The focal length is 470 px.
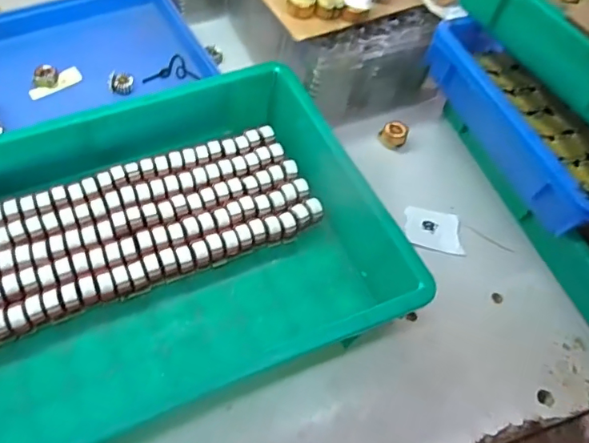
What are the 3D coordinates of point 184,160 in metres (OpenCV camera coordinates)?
(-0.117, -0.065, 0.487)

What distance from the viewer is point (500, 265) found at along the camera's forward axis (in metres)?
0.53

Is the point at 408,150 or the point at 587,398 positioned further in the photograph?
the point at 408,150

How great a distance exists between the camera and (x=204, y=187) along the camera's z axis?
0.48m

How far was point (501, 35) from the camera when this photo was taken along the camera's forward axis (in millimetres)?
503

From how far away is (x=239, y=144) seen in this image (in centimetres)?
50.8

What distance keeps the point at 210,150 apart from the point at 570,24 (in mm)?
339

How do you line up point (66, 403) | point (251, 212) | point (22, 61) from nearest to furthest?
point (66, 403), point (251, 212), point (22, 61)

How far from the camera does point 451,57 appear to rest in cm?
50.5

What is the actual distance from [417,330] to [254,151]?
241mm

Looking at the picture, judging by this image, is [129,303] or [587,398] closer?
[129,303]

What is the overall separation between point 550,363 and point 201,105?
1.382 feet

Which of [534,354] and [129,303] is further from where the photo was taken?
[534,354]

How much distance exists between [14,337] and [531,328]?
0.48 meters

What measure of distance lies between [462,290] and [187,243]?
276mm

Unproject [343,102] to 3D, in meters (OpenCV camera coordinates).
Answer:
(0.053, -0.136, 0.548)

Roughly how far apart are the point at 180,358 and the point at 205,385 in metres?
0.03

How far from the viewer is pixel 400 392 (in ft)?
1.47

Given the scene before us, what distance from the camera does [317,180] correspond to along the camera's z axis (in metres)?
0.51

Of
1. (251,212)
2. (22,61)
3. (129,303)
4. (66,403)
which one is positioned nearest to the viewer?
(66,403)

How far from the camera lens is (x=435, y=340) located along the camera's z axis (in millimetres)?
474

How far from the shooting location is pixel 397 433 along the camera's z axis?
426 millimetres

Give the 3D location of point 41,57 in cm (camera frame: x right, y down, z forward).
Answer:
(-33.0, -21.4, 57.1)
